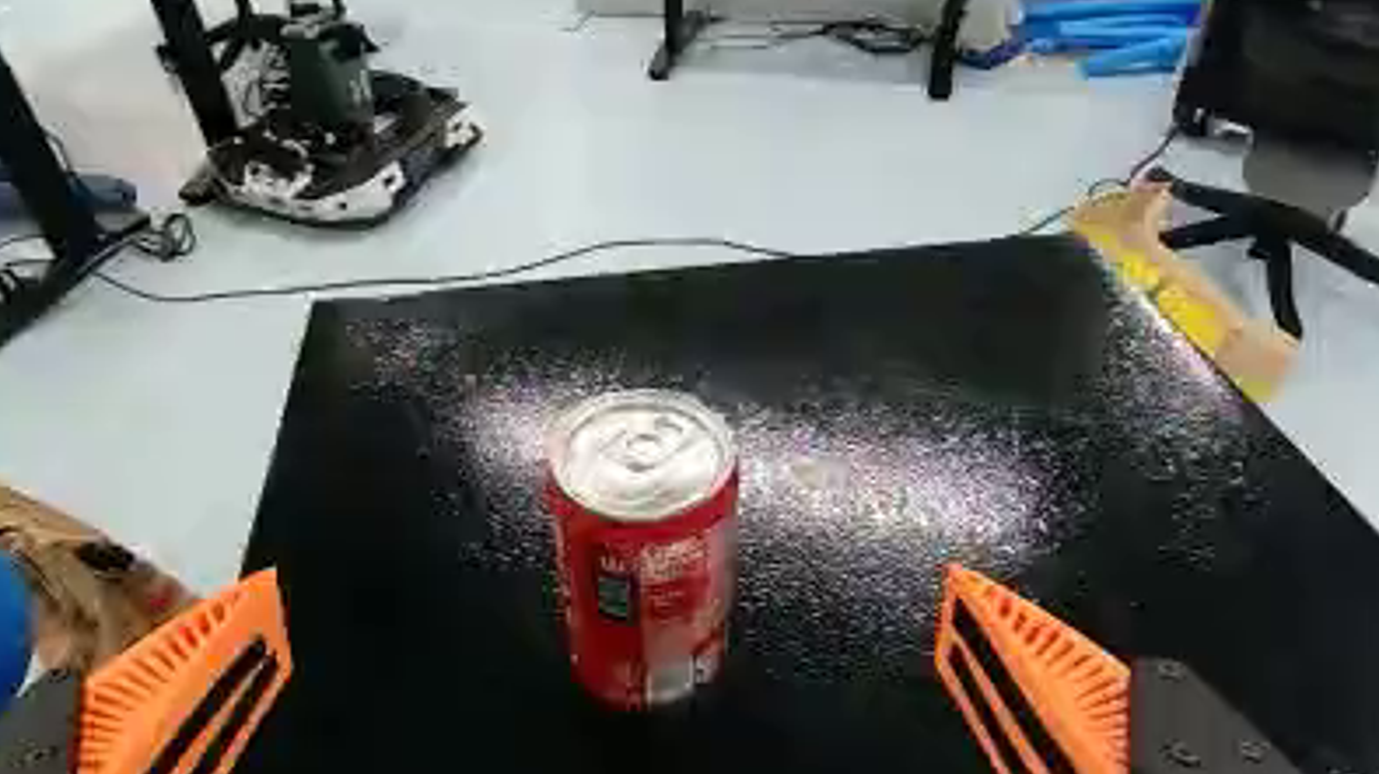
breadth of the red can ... 54 millimeters
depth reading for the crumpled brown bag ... 998 millimeters
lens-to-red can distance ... 243 millimeters
